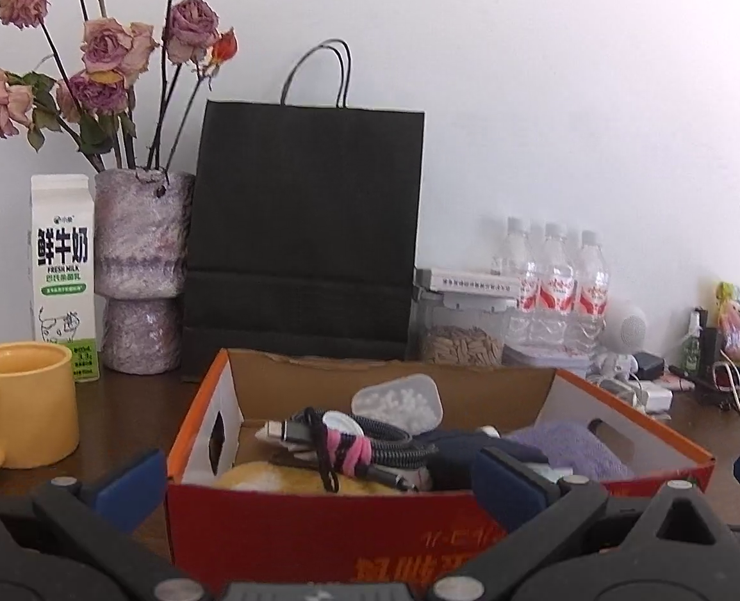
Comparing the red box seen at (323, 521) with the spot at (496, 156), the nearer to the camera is the red box seen at (323, 521).
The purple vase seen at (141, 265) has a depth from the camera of 0.490 meters.
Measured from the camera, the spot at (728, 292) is 0.706 meters away.
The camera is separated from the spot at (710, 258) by 0.730 meters.
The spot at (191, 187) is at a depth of 0.525 meters.
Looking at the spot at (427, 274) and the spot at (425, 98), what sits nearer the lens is the spot at (427, 274).
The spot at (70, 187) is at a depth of 0.448 meters.
